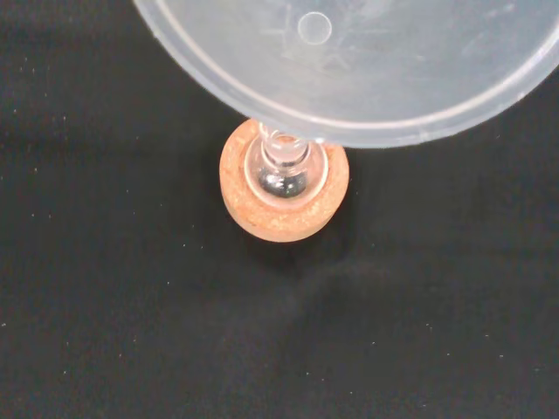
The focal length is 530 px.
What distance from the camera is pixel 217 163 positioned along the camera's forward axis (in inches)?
13.63

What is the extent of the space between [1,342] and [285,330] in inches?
6.39

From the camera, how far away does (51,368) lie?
30.5cm

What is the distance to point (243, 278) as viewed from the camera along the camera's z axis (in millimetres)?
328

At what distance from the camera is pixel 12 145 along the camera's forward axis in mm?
338

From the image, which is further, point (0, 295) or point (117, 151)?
point (117, 151)

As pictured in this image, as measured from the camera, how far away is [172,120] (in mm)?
352

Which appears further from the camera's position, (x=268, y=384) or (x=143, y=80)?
(x=143, y=80)

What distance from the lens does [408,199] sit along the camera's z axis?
1.152ft

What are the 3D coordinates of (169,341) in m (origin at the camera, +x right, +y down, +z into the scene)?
(-0.066, 0.077, 0.314)

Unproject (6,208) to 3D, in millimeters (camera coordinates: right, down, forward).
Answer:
(-167, -1, 327)

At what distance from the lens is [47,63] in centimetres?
35.5

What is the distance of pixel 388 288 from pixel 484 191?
0.094 m

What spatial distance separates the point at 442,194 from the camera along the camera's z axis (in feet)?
1.161

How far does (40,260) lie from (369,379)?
20.8cm

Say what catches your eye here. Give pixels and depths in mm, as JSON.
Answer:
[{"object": "flask", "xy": [285, 170], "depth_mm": 291}]

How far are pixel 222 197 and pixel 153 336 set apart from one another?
0.094 m
